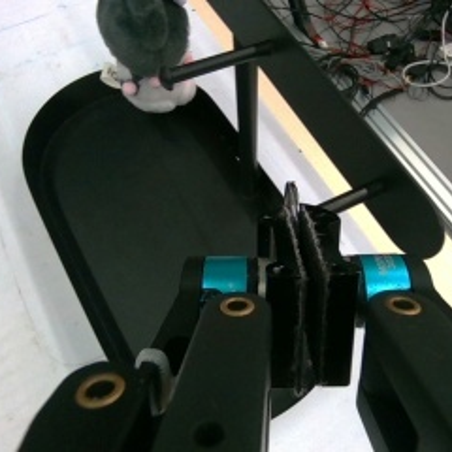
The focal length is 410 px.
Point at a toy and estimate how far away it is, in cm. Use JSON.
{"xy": [142, 25], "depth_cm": 22.4}
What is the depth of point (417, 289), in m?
0.083
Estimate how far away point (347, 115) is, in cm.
12.6
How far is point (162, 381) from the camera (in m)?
0.066
